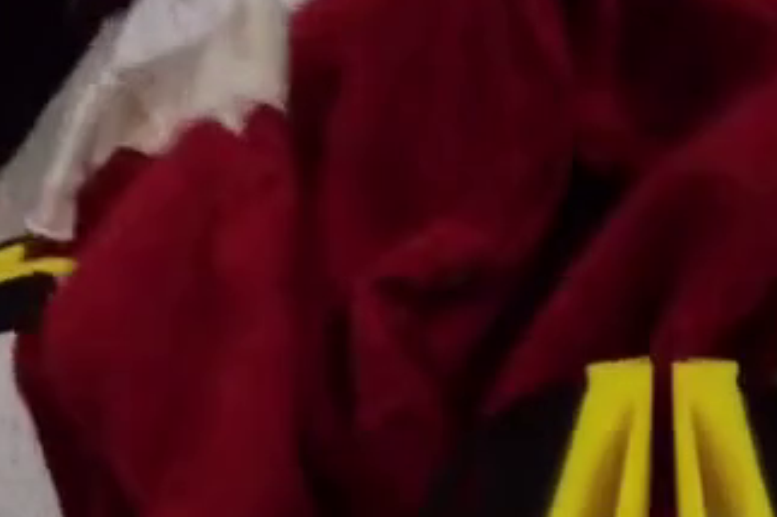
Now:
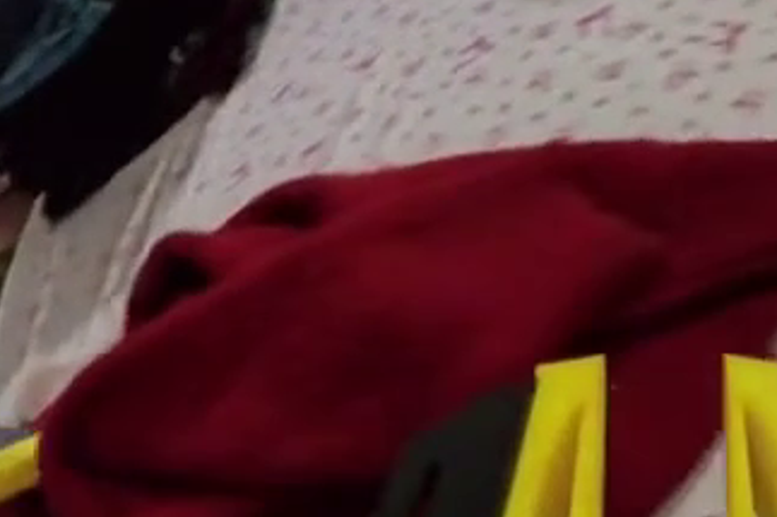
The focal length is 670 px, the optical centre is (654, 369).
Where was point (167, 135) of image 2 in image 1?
[79, 64]
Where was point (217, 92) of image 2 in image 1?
[119, 9]
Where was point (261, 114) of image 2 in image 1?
[160, 24]
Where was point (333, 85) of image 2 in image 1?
out of view
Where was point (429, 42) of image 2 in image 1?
out of view
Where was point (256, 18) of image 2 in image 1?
out of view
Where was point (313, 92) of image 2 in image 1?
out of view
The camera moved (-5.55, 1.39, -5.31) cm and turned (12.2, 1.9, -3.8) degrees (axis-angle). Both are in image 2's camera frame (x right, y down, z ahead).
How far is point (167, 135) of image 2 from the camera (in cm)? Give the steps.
Match in image 1: (79, 64)
Lens distortion: too large to triangulate
Depth by eye ≈ 56.6 cm
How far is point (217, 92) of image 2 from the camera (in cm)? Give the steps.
Match in image 1: (119, 9)
Lens distortion: too large to triangulate
Depth by eye ≈ 54.9 cm
